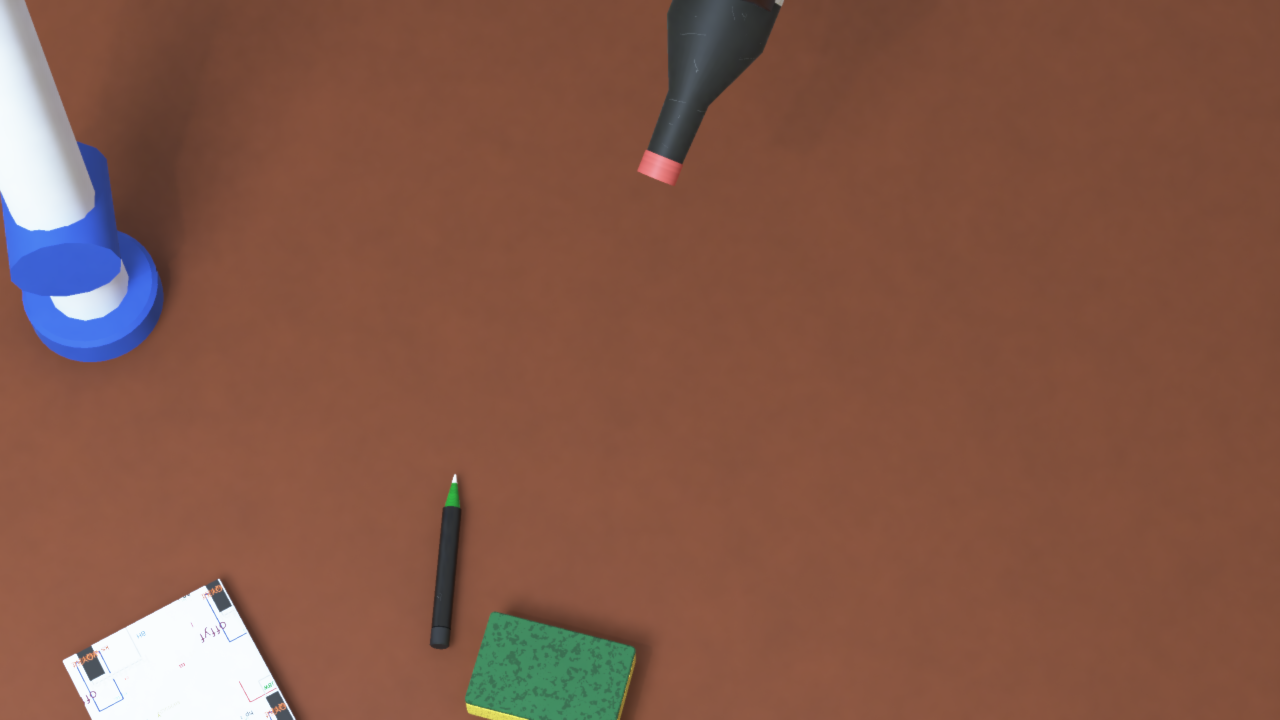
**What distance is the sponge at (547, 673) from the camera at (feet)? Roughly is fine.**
6

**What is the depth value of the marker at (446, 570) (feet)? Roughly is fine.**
6

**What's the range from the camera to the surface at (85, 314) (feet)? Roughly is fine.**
6

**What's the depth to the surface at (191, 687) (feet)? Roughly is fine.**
6

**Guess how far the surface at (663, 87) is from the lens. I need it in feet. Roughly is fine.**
7

